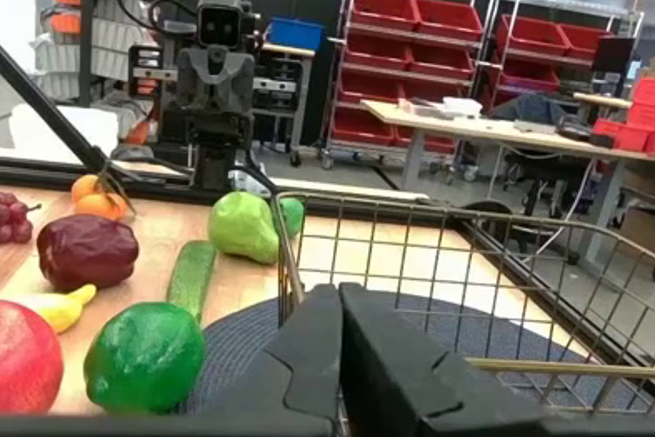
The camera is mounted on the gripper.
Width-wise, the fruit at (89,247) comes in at 8.0 cm.
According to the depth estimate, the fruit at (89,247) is 46.1 cm from the camera.
